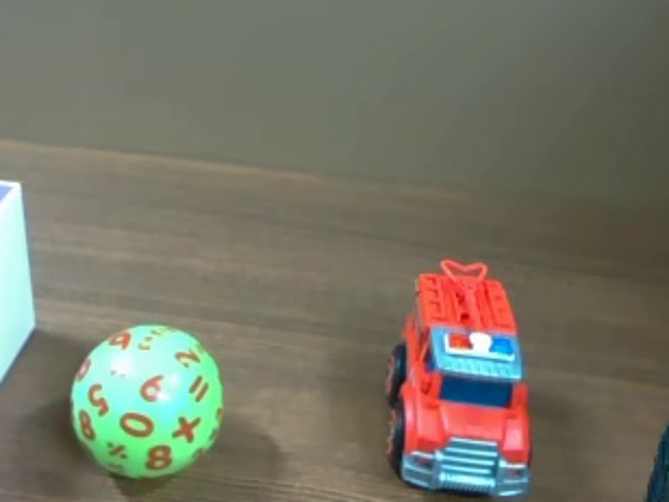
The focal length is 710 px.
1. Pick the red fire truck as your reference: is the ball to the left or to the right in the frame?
left
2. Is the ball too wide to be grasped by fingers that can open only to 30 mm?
yes
